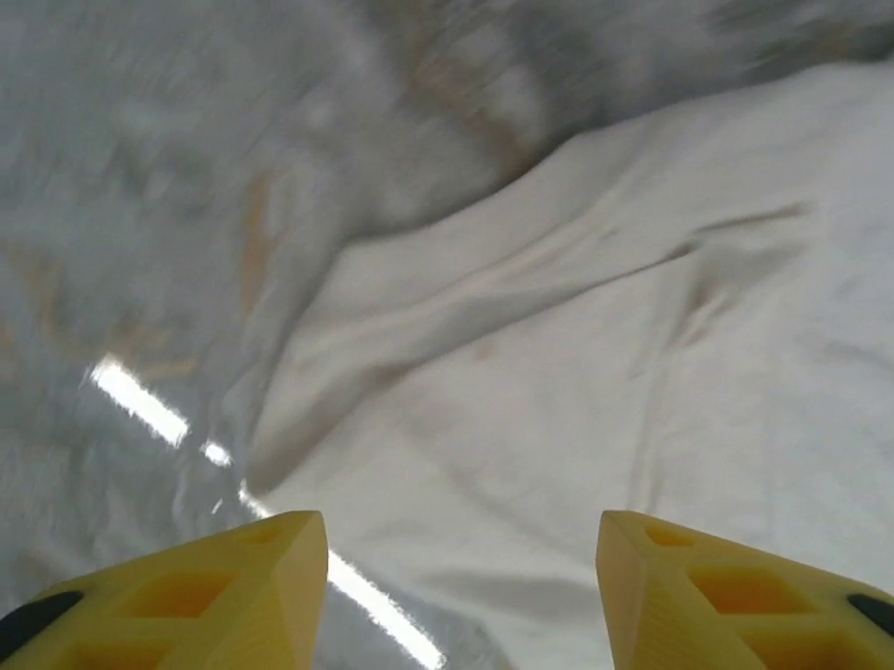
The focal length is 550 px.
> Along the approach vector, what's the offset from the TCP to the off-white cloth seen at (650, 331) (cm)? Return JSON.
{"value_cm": 12.2}
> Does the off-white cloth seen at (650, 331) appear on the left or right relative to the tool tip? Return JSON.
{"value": "right"}
